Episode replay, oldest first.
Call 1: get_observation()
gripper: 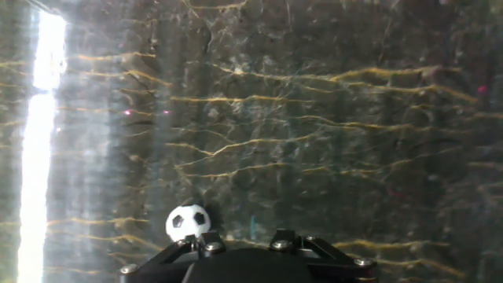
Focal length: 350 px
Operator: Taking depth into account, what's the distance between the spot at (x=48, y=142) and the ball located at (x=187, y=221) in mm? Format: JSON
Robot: {"result_mm": 154}
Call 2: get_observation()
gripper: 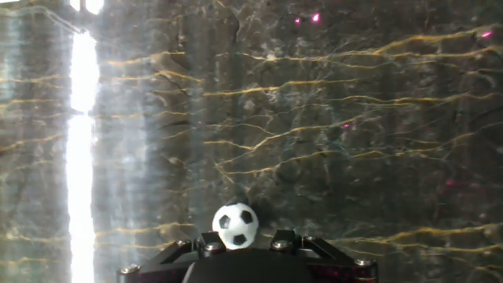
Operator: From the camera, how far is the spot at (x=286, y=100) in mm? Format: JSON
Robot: {"result_mm": 290}
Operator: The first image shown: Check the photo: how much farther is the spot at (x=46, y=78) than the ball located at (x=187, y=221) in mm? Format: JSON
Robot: {"result_mm": 42}
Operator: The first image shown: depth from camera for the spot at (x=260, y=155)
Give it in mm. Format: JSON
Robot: {"result_mm": 311}
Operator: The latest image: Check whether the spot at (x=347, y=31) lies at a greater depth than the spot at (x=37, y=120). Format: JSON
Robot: {"result": false}
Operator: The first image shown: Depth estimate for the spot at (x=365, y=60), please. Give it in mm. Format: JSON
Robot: {"result_mm": 303}
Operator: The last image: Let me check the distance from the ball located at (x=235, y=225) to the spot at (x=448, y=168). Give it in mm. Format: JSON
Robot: {"result_mm": 167}
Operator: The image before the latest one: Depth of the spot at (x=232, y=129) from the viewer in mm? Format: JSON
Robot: {"result_mm": 312}
